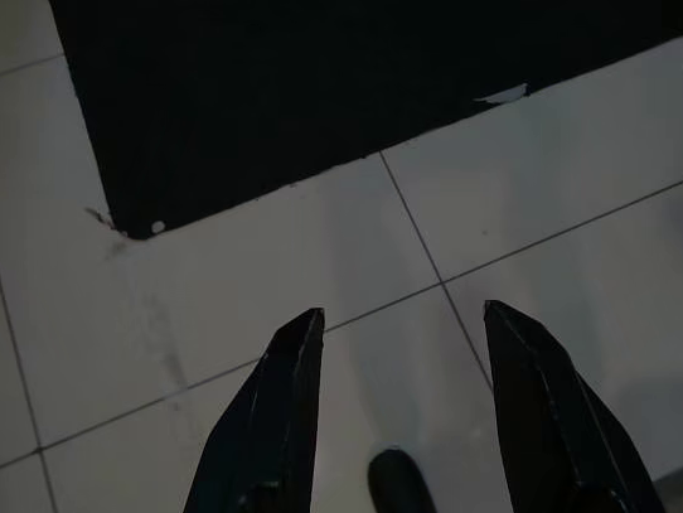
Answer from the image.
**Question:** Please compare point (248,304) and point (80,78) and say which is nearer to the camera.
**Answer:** point (248,304)

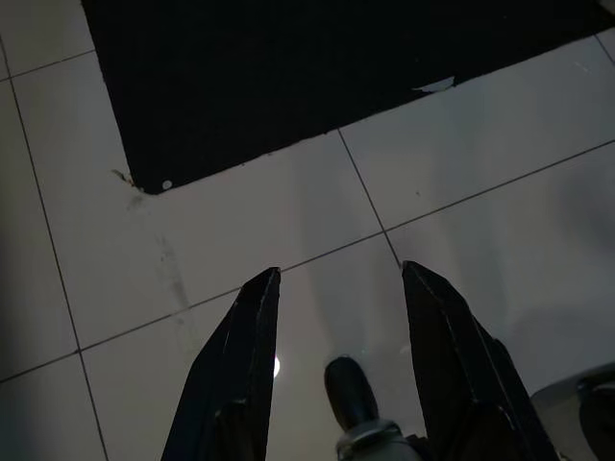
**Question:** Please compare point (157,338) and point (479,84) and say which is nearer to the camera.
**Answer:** point (157,338)

